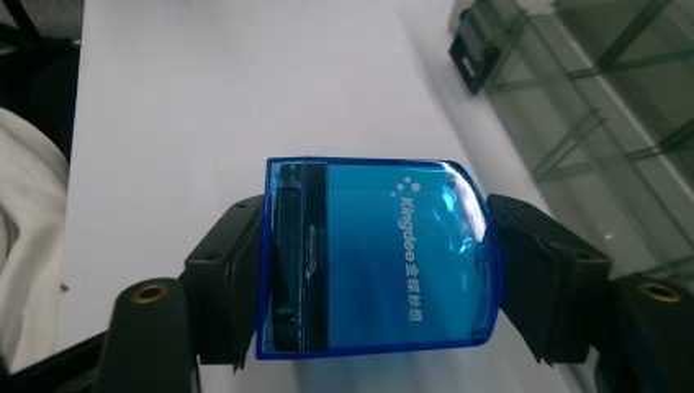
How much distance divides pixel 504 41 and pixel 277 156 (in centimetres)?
10.0

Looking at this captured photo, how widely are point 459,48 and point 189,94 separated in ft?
0.406

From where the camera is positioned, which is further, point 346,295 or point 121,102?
point 121,102

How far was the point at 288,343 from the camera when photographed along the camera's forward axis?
2.76 inches

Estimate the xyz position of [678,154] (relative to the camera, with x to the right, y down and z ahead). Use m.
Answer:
(0.138, -0.017, 0.147)

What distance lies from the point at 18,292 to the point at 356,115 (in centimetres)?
13.8

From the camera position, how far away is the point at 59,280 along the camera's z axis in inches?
4.80

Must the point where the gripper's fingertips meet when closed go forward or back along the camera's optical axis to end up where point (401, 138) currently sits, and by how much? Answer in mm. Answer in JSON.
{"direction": "forward", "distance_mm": 40}

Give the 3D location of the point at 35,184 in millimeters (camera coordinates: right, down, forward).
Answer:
(-123, -5, 140)

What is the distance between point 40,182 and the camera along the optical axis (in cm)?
14.0

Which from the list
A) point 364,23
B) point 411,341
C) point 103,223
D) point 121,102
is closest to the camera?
point 411,341

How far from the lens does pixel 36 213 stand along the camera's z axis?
0.434ft

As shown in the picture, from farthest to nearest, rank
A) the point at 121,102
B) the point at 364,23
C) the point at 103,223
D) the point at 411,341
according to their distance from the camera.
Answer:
the point at 364,23 → the point at 121,102 → the point at 103,223 → the point at 411,341

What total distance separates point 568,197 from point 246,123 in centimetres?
12.9

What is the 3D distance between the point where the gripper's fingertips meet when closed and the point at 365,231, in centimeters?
3.5

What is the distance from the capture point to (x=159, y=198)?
0.135 m

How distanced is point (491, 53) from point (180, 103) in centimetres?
13.3

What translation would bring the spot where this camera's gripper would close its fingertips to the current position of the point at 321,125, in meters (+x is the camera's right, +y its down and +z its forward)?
(-0.020, -0.037, 0.041)

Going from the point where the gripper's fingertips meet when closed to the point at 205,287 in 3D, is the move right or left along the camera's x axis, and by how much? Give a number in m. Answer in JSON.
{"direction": "left", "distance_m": 0.034}

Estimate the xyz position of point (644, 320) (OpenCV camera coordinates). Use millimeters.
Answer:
(46, 19, 55)

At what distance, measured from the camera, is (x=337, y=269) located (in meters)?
0.075

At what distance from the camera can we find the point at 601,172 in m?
0.110

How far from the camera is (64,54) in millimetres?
174

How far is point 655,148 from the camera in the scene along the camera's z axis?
15.4 centimetres

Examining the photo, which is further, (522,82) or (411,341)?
(522,82)

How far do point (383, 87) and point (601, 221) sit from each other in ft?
0.333

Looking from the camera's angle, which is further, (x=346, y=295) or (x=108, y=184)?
(x=108, y=184)
